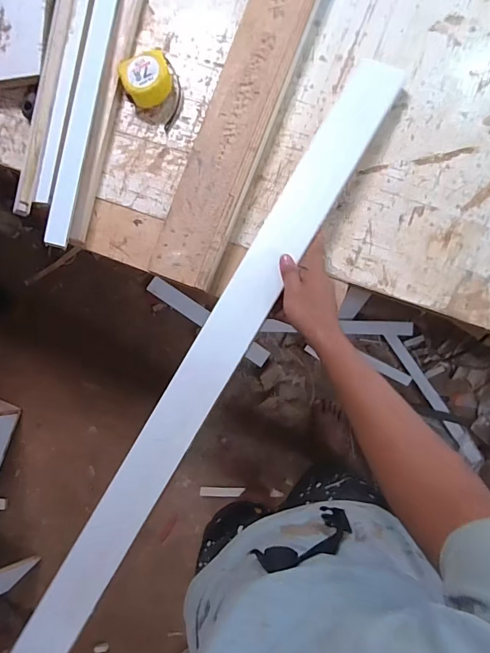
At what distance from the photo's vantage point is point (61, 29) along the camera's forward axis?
661 millimetres

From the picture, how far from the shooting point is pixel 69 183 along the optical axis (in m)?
0.627

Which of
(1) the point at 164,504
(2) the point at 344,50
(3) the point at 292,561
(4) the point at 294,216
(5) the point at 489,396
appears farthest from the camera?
(1) the point at 164,504

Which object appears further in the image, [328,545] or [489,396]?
[489,396]

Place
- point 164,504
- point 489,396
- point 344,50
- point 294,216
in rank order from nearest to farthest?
point 294,216, point 344,50, point 489,396, point 164,504

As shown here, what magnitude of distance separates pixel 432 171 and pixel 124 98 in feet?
1.675

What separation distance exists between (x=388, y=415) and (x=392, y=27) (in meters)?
0.595

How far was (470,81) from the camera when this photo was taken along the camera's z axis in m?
0.636

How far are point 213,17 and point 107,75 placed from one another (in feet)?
0.652

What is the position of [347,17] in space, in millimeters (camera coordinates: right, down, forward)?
(155, -475, 664)

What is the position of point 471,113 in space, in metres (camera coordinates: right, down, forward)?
(0.328, -0.308, 0.630)

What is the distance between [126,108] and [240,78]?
0.648 ft

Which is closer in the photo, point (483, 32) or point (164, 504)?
point (483, 32)

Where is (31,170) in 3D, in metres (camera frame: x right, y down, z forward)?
(-0.335, -0.242, 0.613)

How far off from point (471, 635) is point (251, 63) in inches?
28.98

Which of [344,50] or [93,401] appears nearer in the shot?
[344,50]

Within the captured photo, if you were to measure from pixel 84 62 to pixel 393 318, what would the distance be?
1.141 metres

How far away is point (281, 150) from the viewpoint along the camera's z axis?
0.650 metres

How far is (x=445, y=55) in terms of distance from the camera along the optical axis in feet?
2.117

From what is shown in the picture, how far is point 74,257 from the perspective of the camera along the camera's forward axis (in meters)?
1.682

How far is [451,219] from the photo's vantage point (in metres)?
0.615

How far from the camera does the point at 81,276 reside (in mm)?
1681

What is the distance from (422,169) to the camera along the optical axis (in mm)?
628
